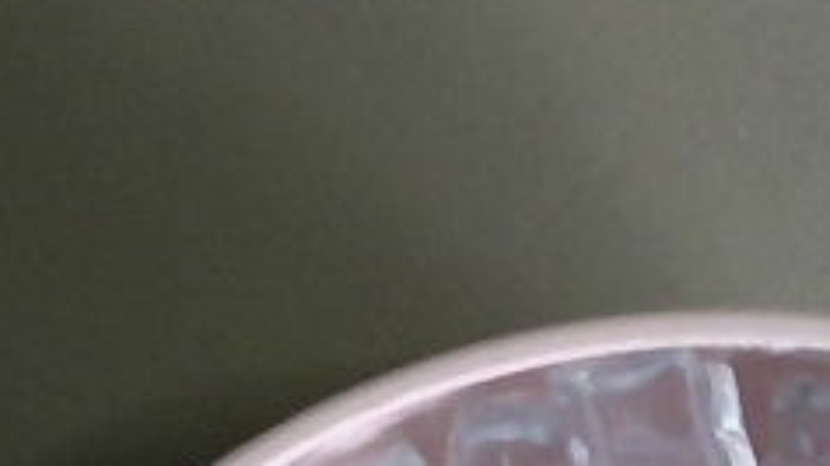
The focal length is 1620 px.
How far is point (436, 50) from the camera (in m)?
0.267
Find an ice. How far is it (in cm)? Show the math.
Pixel: (660, 415)
Opposite edges: (599, 460), (741, 413)
Size in the image = √((741 − 599)² + (460 − 413)²) = 150 px
Physical size ≈ 2.1 cm
Distance from the camera = focal length × physical size / size in the image = 1620 × 2.1 / 150 = 22.7 cm
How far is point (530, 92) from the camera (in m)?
0.268
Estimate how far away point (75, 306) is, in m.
0.272
